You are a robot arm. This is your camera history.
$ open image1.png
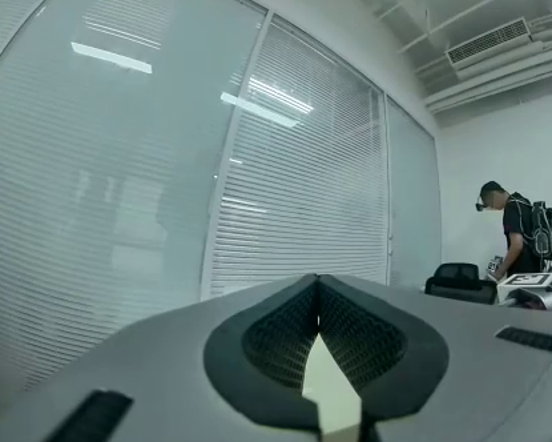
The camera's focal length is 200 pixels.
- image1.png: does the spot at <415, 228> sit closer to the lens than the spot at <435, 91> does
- Yes
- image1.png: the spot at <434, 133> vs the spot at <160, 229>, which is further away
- The spot at <434, 133>
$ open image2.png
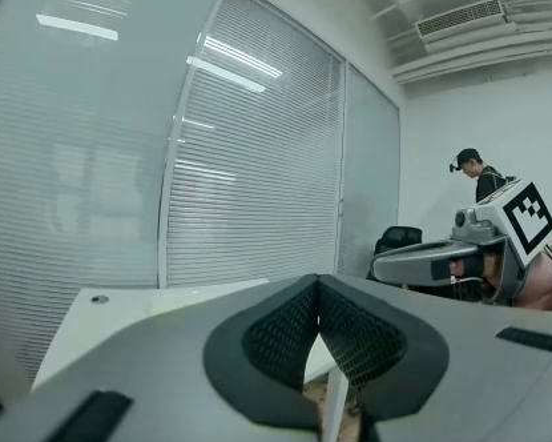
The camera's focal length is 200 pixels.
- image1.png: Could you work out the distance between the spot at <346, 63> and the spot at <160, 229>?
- 142 cm
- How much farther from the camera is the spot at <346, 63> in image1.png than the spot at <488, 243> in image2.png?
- 90 cm
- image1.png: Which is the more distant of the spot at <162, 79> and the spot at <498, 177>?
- The spot at <498, 177>
